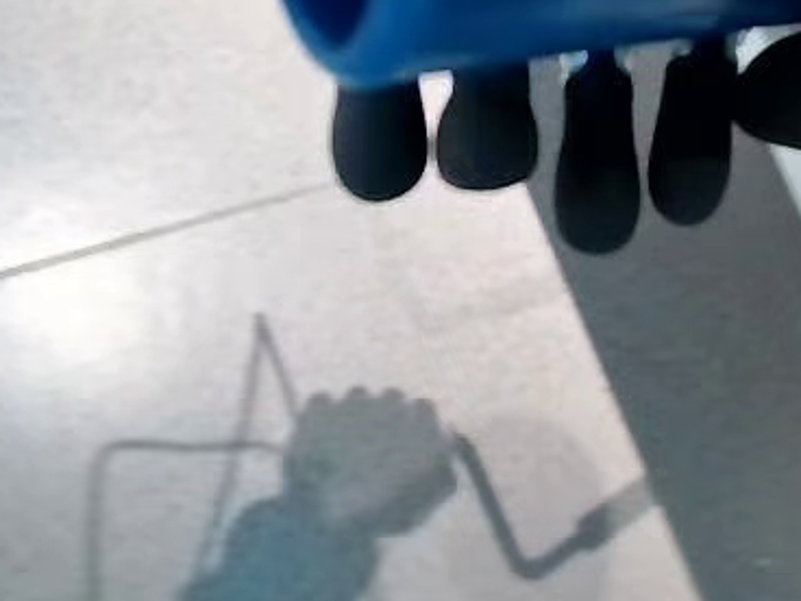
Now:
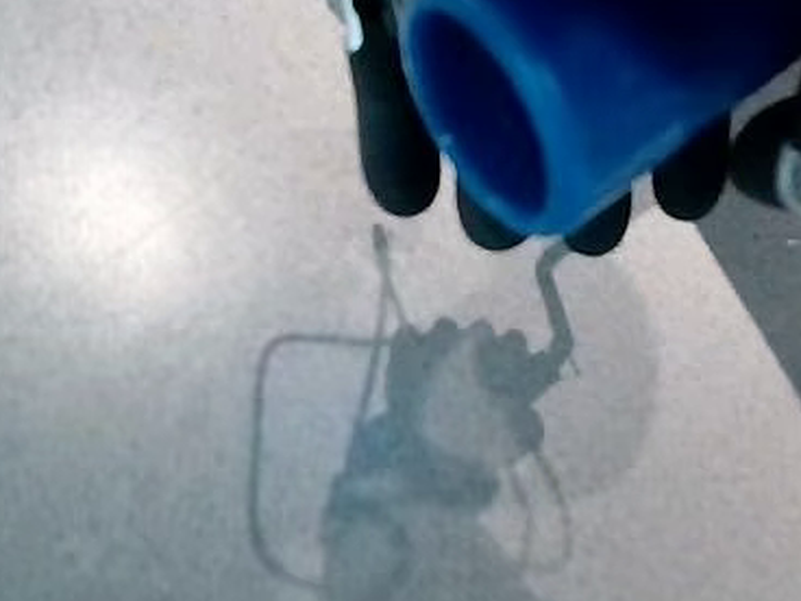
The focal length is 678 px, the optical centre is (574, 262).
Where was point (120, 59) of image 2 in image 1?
[173, 363]
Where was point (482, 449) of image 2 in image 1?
out of view
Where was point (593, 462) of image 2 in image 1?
out of view
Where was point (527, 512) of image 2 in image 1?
out of view
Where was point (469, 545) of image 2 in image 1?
out of view
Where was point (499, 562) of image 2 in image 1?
out of view
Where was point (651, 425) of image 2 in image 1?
out of view
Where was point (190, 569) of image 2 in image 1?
out of view
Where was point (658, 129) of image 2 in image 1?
on the gripper
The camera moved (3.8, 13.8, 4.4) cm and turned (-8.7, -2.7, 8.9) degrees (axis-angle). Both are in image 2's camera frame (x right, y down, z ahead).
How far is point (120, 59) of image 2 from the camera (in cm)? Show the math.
In image 1: (173, 363)
Lens distortion: small
Corrected for the turn = (173, 363) rotated by (8.7, 2.7, -8.9) degrees = (233, 314)
Disparity in y = 314 − 59 = 255 px
Pixels from centre = 314 − 262 = 52 px
Depth = (focal length × move down − pixels from centre × move ahead) / disparity = (678 × 13.8 − 52 × 4.4) / 255 = (9356.4 − 228.8) / 255 = 9127.6 / 255 = 35.8 cm
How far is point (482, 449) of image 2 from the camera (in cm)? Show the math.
In image 1: out of view, so can't triangulate
Depth by eye ≈ 38.5 cm
